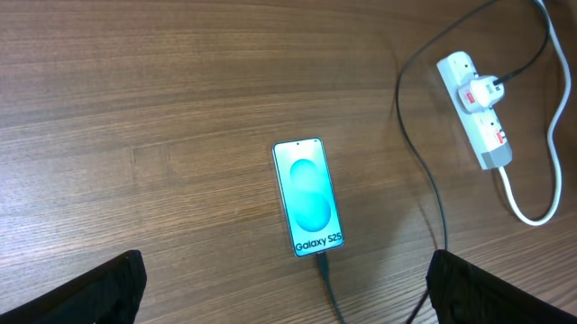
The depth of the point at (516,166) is 53 cm.
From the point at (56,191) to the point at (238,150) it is 20 cm.
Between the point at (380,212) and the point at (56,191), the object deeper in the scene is the point at (380,212).
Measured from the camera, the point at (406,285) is 41 cm away.
